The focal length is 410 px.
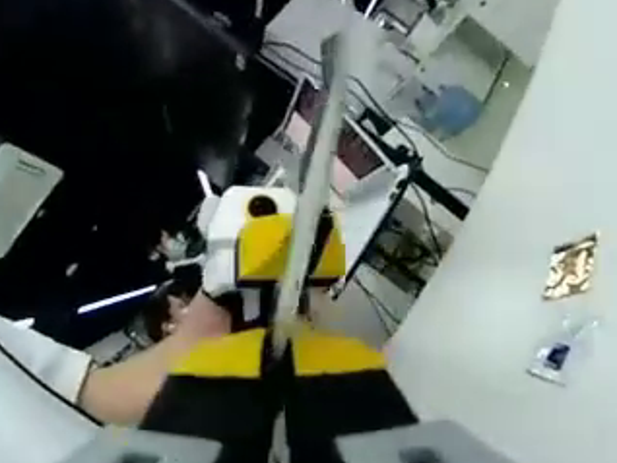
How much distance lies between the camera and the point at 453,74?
3431mm

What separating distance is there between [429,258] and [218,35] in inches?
76.04

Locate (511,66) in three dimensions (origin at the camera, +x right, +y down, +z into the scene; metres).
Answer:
(1.949, -1.448, 3.267)

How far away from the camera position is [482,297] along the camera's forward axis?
0.470m

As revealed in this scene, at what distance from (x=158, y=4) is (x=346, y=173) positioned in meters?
0.506

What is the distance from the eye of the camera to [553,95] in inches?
22.83

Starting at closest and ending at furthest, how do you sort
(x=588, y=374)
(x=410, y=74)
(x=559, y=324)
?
(x=588, y=374) → (x=559, y=324) → (x=410, y=74)

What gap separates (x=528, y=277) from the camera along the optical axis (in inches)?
15.87

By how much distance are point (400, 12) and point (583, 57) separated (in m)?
5.344

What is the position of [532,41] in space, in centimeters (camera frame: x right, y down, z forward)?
(163.0, -124.9, 234.0)

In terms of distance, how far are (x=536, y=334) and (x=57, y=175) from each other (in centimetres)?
311.1

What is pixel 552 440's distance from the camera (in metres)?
0.235

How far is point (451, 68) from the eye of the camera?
3.422m

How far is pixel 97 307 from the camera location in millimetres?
4478

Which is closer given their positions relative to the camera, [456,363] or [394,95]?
[456,363]

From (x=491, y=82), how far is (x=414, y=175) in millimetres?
3390

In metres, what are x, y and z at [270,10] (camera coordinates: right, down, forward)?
(-0.451, -2.735, 4.516)

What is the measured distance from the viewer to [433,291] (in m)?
0.608

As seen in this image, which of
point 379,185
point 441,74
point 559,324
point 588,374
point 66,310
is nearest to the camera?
point 588,374

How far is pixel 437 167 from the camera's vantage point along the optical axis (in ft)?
6.582

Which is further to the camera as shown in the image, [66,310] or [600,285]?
[66,310]

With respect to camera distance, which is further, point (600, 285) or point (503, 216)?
point (503, 216)

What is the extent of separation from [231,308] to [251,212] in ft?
0.235
